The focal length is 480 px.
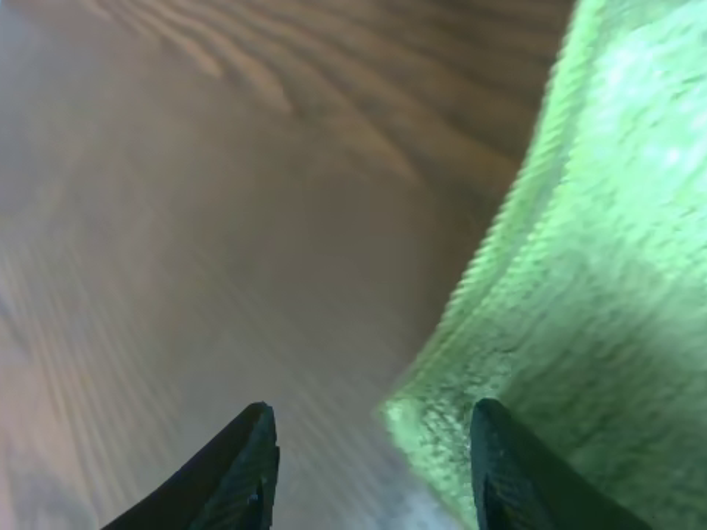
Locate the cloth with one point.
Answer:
(665,265)

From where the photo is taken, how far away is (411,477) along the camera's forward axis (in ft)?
0.426

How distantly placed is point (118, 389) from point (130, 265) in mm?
59

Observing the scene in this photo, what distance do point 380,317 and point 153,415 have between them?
0.109 m

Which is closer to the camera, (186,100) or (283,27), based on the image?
(283,27)

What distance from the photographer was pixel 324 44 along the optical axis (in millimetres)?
198

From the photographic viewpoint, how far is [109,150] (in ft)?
0.905

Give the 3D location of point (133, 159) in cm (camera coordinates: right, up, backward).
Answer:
(-11.8, 5.7, -25.9)

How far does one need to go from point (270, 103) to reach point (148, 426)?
0.471 ft

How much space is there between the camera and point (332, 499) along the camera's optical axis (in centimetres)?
14.1

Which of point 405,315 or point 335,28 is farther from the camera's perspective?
point 335,28

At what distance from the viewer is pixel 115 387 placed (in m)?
0.213

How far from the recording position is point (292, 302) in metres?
0.170

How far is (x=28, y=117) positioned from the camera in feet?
1.184

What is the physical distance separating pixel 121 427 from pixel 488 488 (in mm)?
174

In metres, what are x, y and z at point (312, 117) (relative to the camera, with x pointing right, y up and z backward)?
(-0.016, 0.059, -0.190)

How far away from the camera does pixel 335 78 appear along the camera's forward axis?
189mm

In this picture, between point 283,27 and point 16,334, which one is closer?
point 283,27
